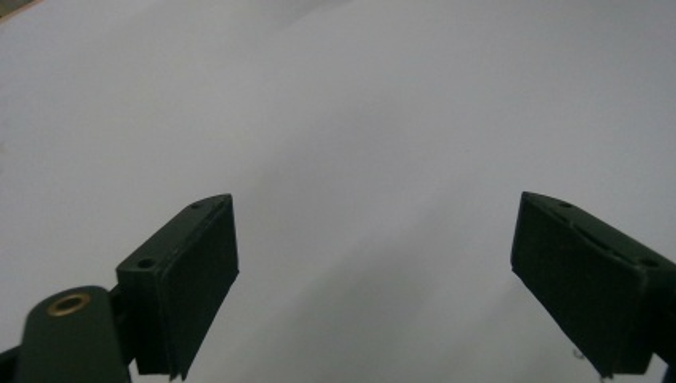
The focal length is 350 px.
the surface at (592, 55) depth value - 179 millimeters
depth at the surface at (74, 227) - 178 millimeters
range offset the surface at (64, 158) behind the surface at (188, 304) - 131 millimeters
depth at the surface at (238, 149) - 186 millimeters
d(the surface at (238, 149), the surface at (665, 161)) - 196 millimeters
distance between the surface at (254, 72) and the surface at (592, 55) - 188 millimeters
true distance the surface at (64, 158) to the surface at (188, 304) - 190 millimeters
